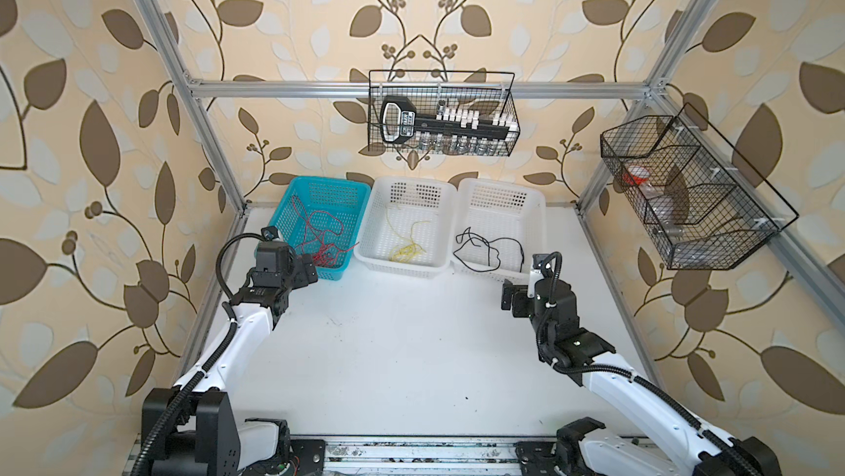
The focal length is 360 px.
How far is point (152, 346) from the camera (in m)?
0.827
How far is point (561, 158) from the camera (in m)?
1.112
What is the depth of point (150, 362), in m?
0.830
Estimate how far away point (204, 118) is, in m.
1.001
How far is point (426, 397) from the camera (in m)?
0.832
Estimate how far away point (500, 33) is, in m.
0.843
